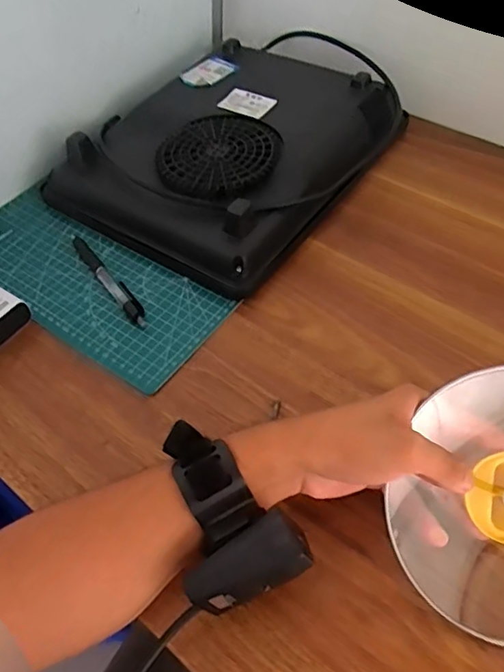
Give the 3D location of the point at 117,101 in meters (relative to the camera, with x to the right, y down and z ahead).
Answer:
(-0.165, -0.287, 0.650)

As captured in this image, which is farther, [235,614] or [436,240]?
[436,240]

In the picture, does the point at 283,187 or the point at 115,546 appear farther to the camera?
the point at 283,187

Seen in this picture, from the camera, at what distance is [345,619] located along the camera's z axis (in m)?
0.321

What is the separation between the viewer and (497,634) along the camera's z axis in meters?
0.310

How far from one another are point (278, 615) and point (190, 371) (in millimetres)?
191

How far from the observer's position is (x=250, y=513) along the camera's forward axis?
30.9 cm

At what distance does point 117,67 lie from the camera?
24.35 inches

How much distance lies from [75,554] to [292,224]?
1.128ft

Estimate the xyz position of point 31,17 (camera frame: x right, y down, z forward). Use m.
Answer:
(-0.196, -0.282, 0.470)

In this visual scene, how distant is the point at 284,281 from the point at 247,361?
99mm

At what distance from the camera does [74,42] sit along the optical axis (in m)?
0.543

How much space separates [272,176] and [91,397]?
26.7 centimetres

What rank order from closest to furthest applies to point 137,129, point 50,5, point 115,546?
point 115,546 → point 50,5 → point 137,129

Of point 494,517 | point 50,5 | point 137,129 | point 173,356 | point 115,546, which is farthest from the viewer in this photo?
point 137,129

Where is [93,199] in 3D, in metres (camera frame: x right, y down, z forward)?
(-0.162, -0.139, 0.543)

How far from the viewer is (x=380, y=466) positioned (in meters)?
0.300

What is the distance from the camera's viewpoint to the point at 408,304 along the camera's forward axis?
0.476 meters

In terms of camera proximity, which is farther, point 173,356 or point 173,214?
point 173,214

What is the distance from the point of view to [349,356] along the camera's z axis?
44.0 cm

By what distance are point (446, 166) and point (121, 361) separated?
409 mm

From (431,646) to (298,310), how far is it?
0.878ft

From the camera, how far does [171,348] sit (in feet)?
1.466
